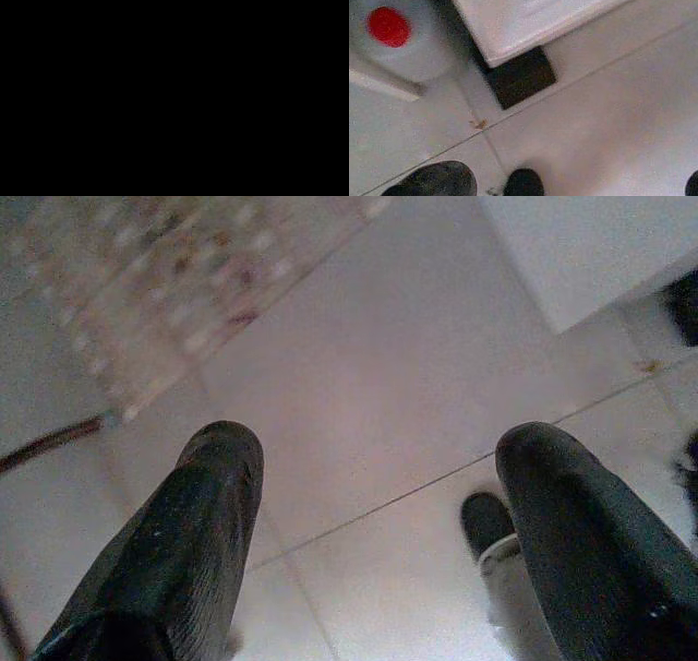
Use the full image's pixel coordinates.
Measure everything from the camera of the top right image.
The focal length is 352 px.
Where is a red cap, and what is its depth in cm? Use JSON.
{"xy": [392, 24], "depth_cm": 37.8}
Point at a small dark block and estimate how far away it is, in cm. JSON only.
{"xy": [522, 74], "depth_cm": 58.1}
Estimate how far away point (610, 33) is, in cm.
62.7
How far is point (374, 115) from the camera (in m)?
0.617
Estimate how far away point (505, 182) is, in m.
0.633
